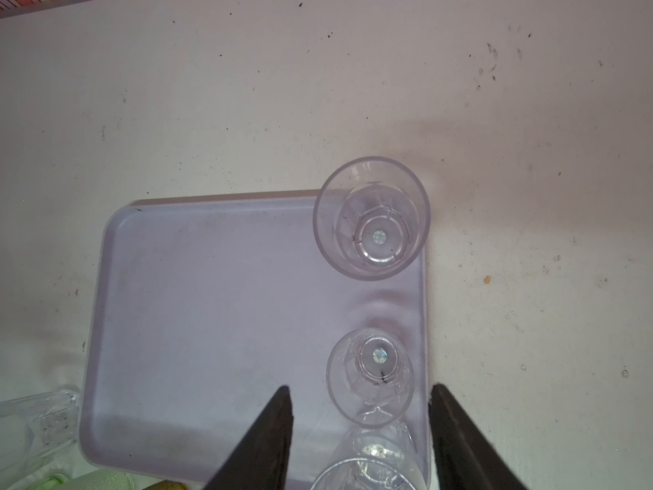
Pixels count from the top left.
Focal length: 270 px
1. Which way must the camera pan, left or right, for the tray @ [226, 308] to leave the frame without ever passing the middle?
right
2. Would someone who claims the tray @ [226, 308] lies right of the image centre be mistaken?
yes
